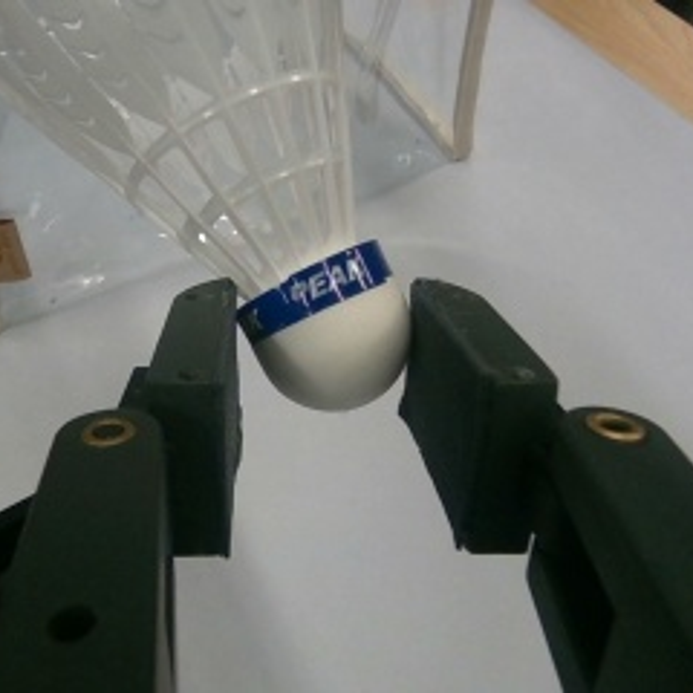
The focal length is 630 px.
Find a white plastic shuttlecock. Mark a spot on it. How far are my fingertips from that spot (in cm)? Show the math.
Where the fingertips would meet: pixel (328, 382), depth ≈ 11.2 cm
White plastic shuttlecock: pixel (180, 90), depth ≈ 9.5 cm
Forward = object depth - fingertip depth = 9.5 - 11.2 = -1.7 cm
Right of the fingertips ≈ -2.4 cm
Down from the fingertips ≈ -4.5 cm
Distance = sqrt(forward^2 + right^2 + down^2) = sqrt((-1.7)^2 + (-2.4)^2 + (-4.5)^2) = 5.4 cm
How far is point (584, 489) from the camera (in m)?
0.07
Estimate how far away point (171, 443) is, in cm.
7.9
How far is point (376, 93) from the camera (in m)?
0.34
